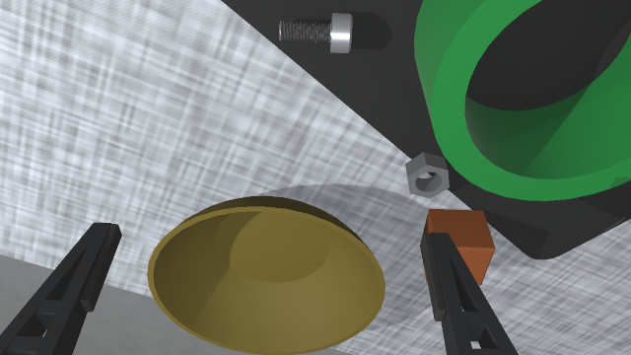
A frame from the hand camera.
* **camera-to-nut at (429, 183) distance (m):** 0.254
* **closer to viewer the block at (464, 237) vs the bolt at (330, 32):** bolt
* **point (332, 187) observed depth (m):** 0.265
* **depth offset point (118, 301) relative to the bowl at (266, 277) (m):** 1.391
* **point (433, 336) depth value (m):** 0.351
* **deeper of point (301, 33) and point (594, 346):** point (594, 346)
* **depth of point (121, 322) (m):** 1.780
* **point (609, 332) range from camera (m):** 0.342
